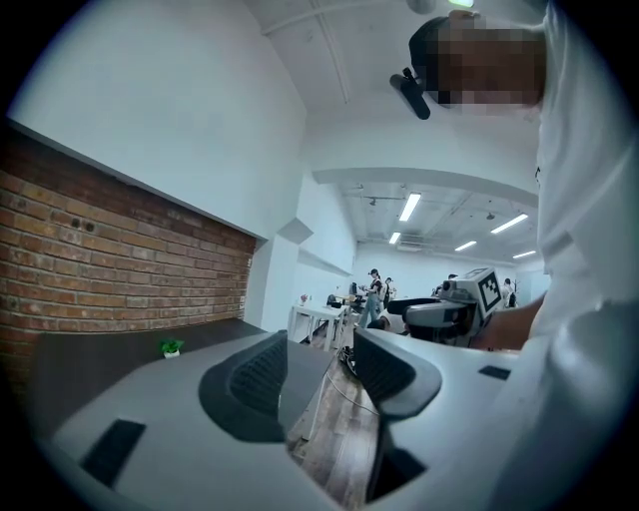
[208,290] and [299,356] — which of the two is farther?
[208,290]

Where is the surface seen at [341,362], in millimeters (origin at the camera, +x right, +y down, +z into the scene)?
(324, 1528, 1892)

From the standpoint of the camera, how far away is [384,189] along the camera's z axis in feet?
9.18

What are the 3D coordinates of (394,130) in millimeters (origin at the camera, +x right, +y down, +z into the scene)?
(703, -1179, 1075)

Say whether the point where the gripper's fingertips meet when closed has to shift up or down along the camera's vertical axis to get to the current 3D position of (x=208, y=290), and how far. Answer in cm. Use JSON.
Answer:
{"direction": "down", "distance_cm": 16.9}

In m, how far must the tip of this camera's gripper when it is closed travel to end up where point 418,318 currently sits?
0.16

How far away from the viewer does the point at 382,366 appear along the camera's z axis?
0.206ft

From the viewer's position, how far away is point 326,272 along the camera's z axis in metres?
3.20

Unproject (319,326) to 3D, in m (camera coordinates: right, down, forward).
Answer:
(-0.008, 1.550, 3.137)

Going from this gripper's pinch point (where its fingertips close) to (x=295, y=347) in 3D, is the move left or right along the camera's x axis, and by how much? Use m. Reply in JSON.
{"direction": "left", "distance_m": 0.151}

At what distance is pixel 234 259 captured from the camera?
102.6 centimetres

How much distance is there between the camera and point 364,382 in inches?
2.92

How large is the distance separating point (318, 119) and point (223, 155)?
1358mm

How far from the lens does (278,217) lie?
116.5 cm

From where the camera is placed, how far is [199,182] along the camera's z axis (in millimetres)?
590

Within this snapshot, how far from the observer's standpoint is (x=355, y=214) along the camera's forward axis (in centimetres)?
405.5

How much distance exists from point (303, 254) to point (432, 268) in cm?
504.8

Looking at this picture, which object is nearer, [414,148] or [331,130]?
[414,148]

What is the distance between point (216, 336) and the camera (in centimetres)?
68.8

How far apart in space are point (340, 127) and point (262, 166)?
0.98 m

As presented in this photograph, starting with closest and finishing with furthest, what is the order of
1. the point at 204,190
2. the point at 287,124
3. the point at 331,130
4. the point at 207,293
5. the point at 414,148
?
the point at 204,190, the point at 207,293, the point at 414,148, the point at 287,124, the point at 331,130

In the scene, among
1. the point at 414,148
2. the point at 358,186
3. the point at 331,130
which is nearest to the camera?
the point at 414,148

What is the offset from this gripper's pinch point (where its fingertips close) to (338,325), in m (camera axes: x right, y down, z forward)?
(0.329, 1.143, 2.342)

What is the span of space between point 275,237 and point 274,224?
106 mm

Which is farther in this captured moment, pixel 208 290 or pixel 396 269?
pixel 396 269

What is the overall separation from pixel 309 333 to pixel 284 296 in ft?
5.05

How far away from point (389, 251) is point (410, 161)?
4.62 metres
